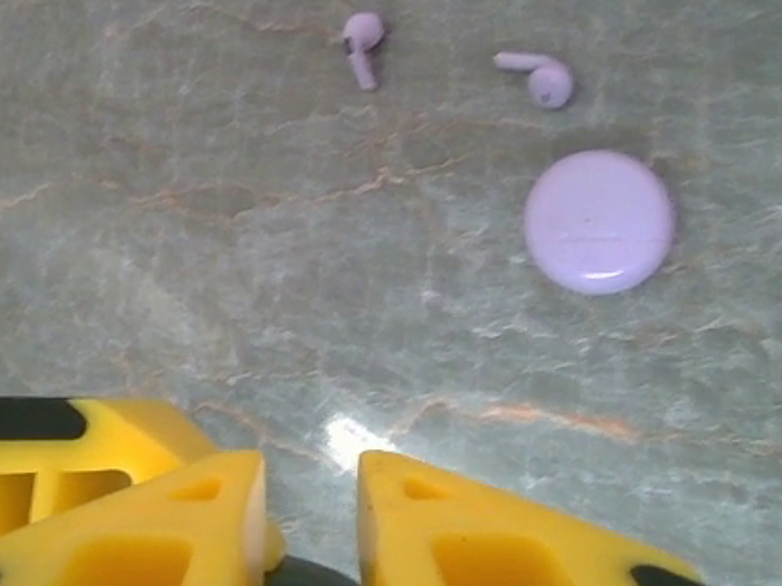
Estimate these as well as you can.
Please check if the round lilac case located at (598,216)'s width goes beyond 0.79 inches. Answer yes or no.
Yes.
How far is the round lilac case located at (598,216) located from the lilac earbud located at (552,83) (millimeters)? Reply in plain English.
The lilac earbud located at (552,83) lies at a distance from the round lilac case located at (598,216) of about 53 millimeters.
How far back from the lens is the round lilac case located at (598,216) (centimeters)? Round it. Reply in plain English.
The distance from the camera to the round lilac case located at (598,216) is 25 centimeters.
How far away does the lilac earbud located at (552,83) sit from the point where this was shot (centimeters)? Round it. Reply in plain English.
The camera is separated from the lilac earbud located at (552,83) by 27 centimeters.
